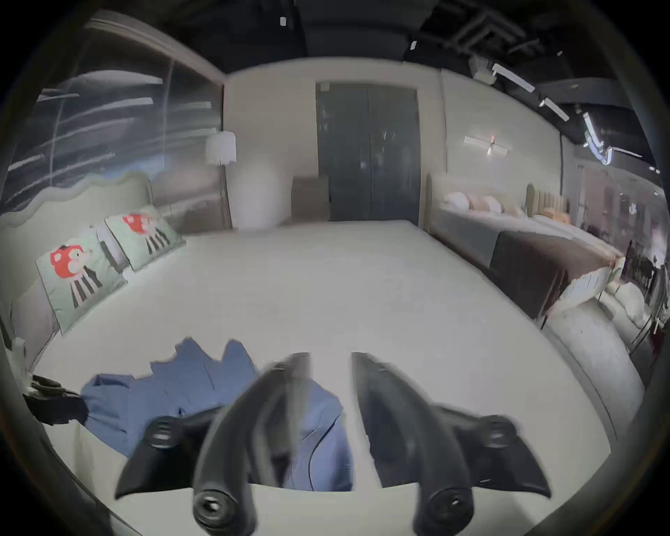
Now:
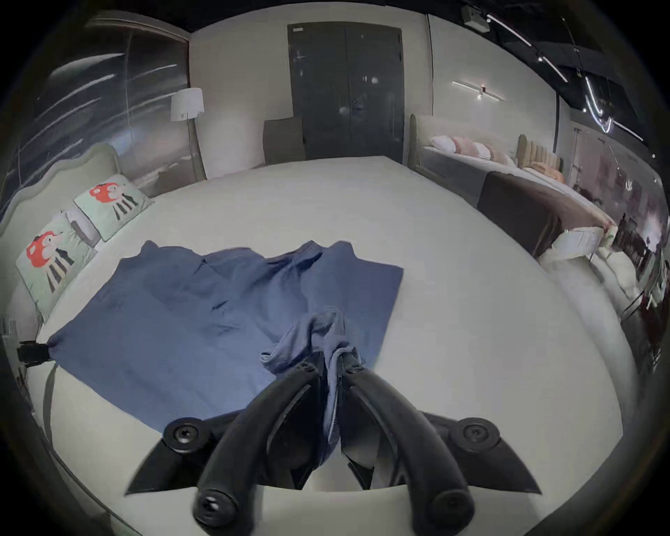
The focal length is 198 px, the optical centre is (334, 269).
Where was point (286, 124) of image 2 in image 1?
[313, 183]
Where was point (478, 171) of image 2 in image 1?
[490, 231]
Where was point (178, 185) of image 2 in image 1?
[205, 226]
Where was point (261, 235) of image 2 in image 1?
[318, 313]
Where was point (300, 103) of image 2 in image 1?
[326, 160]
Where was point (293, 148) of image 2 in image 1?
[319, 204]
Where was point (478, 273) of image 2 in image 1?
[491, 350]
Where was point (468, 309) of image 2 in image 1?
[483, 380]
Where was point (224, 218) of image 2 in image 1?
[275, 288]
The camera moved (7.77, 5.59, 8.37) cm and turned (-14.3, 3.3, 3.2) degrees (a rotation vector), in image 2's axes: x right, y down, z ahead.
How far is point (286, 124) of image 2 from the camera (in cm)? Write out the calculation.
In image 1: (313, 183)
Lens distortion: too large to triangulate
Estimated depth: about 142.5 cm
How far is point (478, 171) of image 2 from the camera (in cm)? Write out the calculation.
In image 1: (490, 231)
Lens distortion: too large to triangulate
Estimated depth: about 121.9 cm
